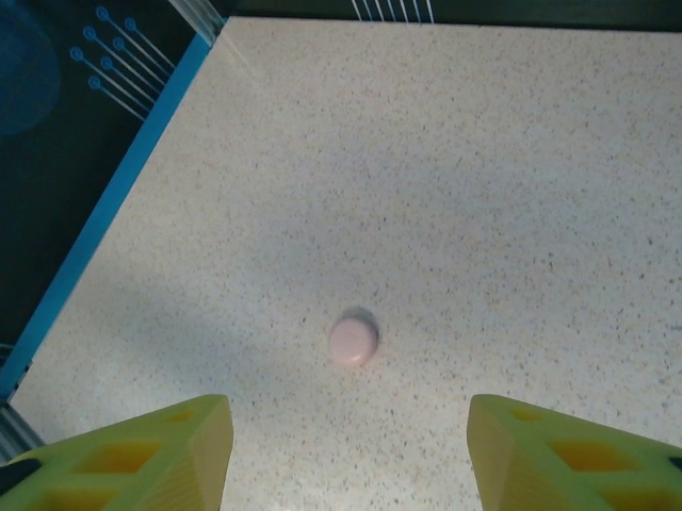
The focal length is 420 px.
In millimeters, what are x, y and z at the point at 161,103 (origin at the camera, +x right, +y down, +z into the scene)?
(-314, -271, 719)

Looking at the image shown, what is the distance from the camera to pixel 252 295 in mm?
499

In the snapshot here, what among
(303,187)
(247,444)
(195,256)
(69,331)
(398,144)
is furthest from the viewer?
(69,331)

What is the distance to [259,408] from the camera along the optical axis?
1.464 ft

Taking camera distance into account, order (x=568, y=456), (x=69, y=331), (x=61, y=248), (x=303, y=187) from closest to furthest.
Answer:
1. (x=568, y=456)
2. (x=303, y=187)
3. (x=69, y=331)
4. (x=61, y=248)

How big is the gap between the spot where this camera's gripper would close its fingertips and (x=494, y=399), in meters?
0.031

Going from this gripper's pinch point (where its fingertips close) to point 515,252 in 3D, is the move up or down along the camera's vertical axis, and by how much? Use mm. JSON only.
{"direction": "up", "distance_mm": 41}

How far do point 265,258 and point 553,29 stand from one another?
1.369 feet

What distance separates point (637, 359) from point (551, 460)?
34.1 centimetres

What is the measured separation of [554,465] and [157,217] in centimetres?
63.7

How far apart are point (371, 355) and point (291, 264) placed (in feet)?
0.488

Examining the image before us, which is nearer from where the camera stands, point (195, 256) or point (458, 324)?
point (458, 324)

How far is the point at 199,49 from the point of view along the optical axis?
0.736 metres

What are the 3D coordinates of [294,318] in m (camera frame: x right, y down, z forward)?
(-0.053, 0.066, 0.466)

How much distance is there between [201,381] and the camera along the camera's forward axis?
48.6cm

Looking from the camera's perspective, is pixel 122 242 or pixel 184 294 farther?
pixel 122 242

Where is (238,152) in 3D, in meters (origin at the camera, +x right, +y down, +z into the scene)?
(-0.148, -0.152, 0.589)

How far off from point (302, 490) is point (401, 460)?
10.4 cm

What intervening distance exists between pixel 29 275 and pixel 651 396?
808 mm

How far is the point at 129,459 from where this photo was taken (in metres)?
0.072

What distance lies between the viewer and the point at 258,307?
48.9 centimetres

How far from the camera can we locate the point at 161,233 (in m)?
0.598

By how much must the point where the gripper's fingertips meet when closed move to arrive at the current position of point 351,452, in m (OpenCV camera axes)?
(0.007, 0.149, 0.301)

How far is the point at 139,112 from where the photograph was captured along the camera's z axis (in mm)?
711

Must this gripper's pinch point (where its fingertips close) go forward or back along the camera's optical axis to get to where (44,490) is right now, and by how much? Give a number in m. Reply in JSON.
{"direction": "back", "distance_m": 0.035}

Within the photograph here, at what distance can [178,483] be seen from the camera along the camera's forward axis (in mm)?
66
